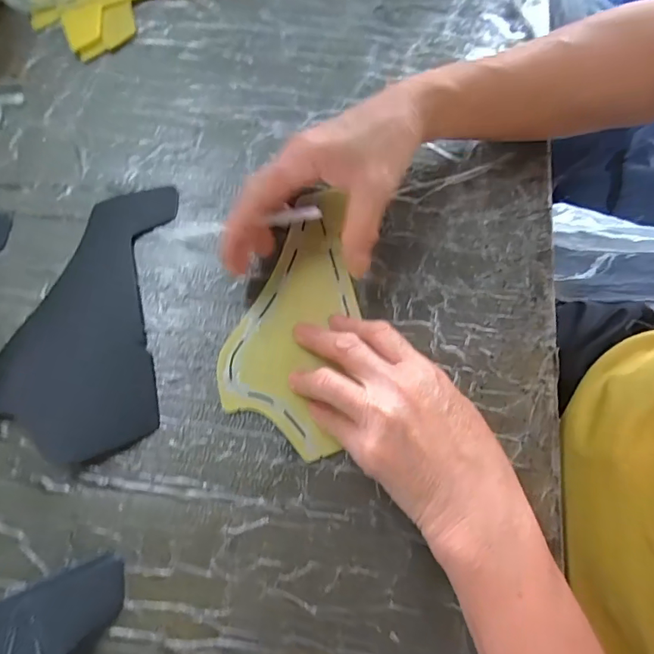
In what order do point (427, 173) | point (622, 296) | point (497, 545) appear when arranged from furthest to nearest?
1. point (622, 296)
2. point (427, 173)
3. point (497, 545)

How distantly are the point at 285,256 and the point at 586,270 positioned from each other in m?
0.45

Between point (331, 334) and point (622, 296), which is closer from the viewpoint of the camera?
point (331, 334)

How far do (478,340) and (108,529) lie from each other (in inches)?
10.38

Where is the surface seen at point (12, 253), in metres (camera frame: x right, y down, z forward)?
(-0.224, -0.052, 0.322)

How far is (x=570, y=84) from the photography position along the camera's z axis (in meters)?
0.29

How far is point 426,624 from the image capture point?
261mm

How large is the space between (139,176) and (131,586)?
0.28 meters

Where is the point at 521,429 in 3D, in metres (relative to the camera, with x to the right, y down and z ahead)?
(0.126, 0.066, 0.292)

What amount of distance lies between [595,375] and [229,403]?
275mm

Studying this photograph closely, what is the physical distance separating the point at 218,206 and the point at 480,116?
19.2 centimetres

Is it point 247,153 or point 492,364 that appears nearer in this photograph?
point 492,364

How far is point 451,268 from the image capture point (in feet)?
1.06

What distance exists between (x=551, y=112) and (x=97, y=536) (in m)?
0.40

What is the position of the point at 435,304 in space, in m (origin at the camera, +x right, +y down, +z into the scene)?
(0.076, -0.016, 0.317)

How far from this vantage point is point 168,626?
261mm

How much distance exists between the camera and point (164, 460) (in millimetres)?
287

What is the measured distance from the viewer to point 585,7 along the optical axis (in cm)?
62.1

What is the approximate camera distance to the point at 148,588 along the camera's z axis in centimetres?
26.6

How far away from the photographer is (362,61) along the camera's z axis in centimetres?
36.9

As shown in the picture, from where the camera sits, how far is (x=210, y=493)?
0.925 feet

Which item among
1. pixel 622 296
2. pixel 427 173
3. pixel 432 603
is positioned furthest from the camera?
pixel 622 296

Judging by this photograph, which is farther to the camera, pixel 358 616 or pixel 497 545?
pixel 358 616
